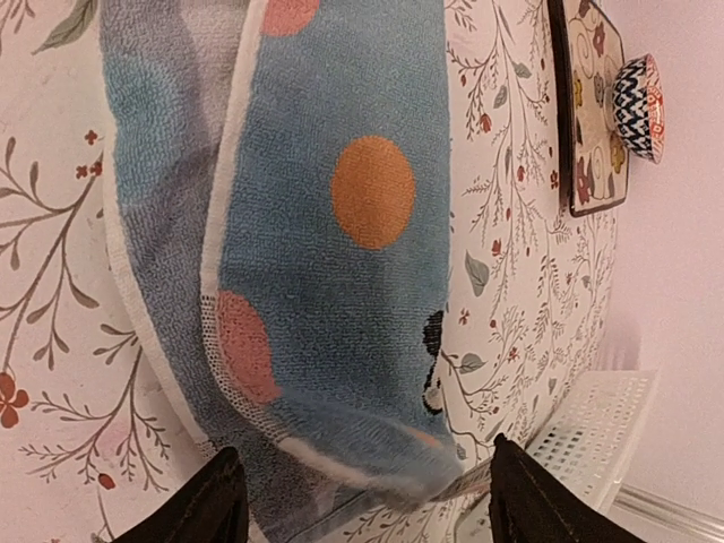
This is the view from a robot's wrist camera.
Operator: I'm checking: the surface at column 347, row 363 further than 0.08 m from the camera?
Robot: yep
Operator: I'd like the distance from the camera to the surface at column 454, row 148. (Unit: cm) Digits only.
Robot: 19.0
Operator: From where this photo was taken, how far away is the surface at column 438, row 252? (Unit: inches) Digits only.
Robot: 7.0
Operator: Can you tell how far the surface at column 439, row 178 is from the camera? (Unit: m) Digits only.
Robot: 0.168
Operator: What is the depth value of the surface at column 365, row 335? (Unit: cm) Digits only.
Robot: 15.8
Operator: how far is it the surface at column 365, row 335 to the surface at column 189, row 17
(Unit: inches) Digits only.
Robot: 5.4
